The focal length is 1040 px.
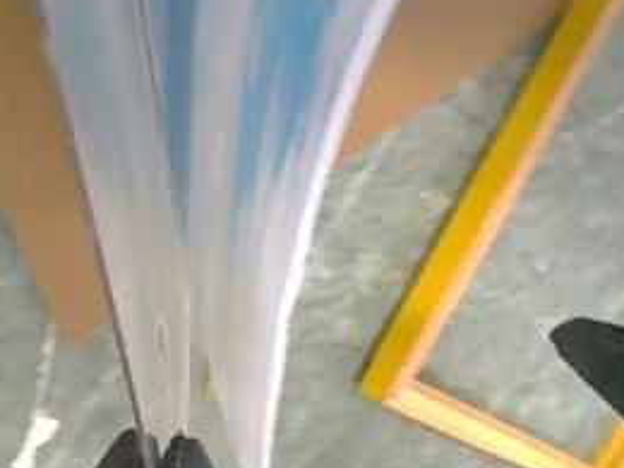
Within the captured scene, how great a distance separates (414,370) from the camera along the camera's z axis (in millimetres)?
571

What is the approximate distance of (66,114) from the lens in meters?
0.400

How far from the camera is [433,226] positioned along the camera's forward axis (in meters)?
0.579

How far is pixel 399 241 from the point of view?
0.565 metres

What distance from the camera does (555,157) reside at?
2.077ft

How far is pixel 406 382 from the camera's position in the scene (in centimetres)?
57.4

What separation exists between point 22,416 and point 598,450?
0.508 m

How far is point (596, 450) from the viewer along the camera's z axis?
803 millimetres

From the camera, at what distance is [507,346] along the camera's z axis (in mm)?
670

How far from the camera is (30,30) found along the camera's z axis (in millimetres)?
381

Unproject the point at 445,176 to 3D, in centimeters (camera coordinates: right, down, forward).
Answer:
(7.0, -3.0, 57.1)

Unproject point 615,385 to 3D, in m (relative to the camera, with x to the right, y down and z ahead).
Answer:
(0.085, 0.043, 0.300)

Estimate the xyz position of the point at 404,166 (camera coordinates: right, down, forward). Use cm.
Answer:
(4.6, -3.3, 54.7)

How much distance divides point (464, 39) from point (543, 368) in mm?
265
